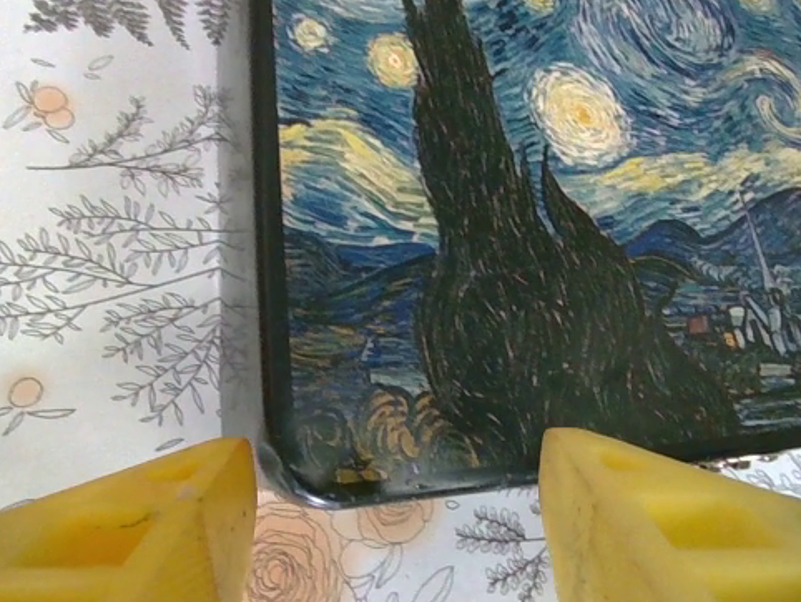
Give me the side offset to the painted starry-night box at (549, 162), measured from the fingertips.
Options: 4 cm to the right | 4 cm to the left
4 cm to the right

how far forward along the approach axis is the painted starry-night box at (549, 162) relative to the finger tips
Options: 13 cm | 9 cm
9 cm

